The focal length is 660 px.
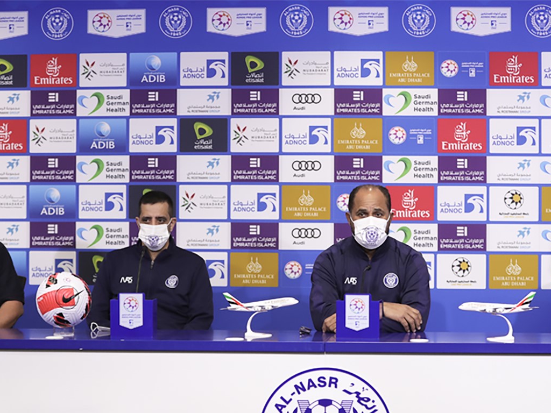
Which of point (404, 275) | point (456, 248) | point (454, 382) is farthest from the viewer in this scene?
point (456, 248)

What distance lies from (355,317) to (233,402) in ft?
1.82

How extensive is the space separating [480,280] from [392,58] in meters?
1.42

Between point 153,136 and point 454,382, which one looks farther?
point 153,136

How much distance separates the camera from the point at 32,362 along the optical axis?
2413mm

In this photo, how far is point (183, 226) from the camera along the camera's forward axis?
4045 mm

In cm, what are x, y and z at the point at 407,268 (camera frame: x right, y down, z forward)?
(61, 29, 307)

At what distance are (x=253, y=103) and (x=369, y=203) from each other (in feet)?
4.26

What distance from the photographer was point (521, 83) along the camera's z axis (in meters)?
3.91

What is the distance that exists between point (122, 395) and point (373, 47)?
2541 millimetres

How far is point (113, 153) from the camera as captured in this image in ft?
13.4

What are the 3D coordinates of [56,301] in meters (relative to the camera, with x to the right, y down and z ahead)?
(-0.84, 0.37, 2.57)

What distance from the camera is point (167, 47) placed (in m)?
4.07

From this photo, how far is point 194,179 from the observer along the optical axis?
4031 mm

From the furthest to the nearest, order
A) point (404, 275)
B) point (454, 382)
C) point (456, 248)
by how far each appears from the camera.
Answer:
point (456, 248)
point (404, 275)
point (454, 382)

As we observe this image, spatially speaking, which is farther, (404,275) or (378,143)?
(378,143)

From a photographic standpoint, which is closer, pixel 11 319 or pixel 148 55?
pixel 11 319

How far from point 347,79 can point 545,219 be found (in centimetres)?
144

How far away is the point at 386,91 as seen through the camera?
394 cm

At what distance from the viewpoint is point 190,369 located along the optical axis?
2.37m

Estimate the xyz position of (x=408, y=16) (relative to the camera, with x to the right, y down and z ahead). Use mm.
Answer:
(801, -1144, 3968)

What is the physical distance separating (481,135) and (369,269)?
1.35 meters

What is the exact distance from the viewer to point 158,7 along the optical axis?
4099mm
